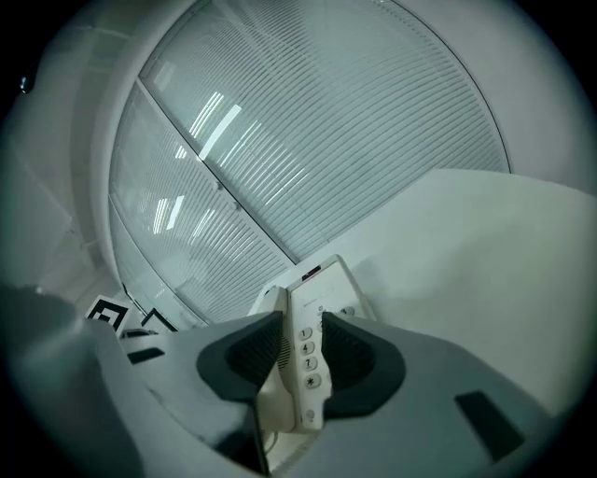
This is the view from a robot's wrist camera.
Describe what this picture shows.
A fisheye view from a gripper shows its dark-tipped fingers around a pale telephone with number buttons on a white surface, with large glass panes and horizontal blinds behind it and a black-and-white marker at the lower left.
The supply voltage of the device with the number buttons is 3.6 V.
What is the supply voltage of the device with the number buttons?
3.6 V
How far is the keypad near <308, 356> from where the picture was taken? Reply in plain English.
The keypad near <308, 356> has a depth from the camera of 13.3 cm.
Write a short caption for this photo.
A gripper reaches a white push-button phone on a white table beside a window with blinds.
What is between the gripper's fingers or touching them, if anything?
A white telephone
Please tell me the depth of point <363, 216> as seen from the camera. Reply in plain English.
The z-distance from the camera to point <363, 216> is 46.9 cm.
